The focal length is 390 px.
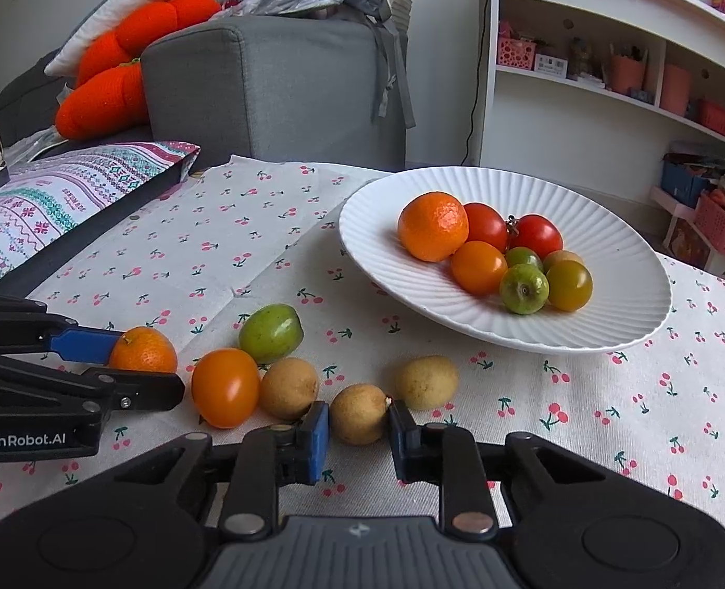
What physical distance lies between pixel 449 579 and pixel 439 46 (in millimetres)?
1240

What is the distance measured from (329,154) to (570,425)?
0.58 meters

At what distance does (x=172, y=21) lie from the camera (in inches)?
21.79

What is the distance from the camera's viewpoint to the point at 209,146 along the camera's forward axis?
1.465 feet

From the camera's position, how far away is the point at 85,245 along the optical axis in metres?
0.32

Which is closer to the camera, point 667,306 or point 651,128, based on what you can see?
point 667,306

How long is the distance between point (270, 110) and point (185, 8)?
44.0 centimetres

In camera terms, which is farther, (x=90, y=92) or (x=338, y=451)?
(x=90, y=92)

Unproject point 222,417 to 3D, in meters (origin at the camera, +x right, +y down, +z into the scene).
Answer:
(-0.059, 0.051, 0.150)

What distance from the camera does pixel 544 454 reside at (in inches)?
3.10

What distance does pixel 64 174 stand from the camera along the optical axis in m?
0.32

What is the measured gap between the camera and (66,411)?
9.3 centimetres

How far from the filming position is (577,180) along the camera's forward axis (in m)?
1.12

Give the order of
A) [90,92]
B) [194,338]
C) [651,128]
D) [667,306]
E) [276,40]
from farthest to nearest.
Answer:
[651,128] > [90,92] > [276,40] > [194,338] > [667,306]

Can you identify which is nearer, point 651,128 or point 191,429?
point 191,429

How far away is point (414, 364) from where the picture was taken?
0.17 meters

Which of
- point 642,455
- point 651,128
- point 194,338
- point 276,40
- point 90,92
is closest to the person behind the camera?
point 642,455

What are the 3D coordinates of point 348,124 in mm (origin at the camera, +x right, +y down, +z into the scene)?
(-25, -317, 672)

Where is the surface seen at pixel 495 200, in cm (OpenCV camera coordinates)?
(10.4, -7.5, 28.9)

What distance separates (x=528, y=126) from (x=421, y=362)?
3.906ft

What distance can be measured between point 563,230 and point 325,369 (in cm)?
20.3

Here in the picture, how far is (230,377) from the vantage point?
6.13 inches

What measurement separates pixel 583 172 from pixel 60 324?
136.4cm
